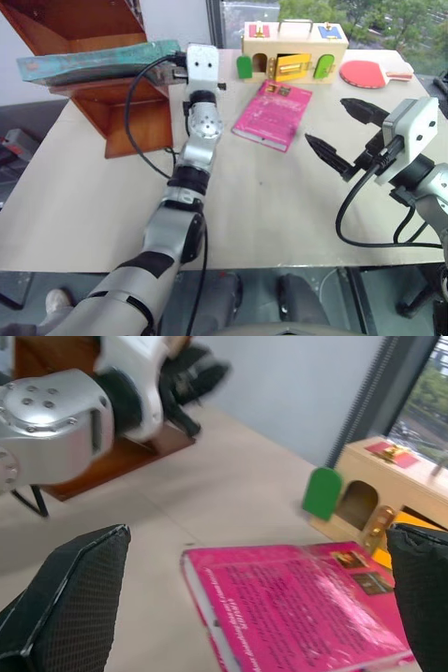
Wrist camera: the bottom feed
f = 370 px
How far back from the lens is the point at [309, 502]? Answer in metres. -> 0.498
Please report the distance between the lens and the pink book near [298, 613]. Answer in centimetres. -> 33.3
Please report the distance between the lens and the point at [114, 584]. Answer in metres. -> 0.092
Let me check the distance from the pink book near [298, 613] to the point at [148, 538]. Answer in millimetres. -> 177
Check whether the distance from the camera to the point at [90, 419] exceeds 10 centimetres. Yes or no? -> yes
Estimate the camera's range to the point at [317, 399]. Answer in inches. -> 32.6
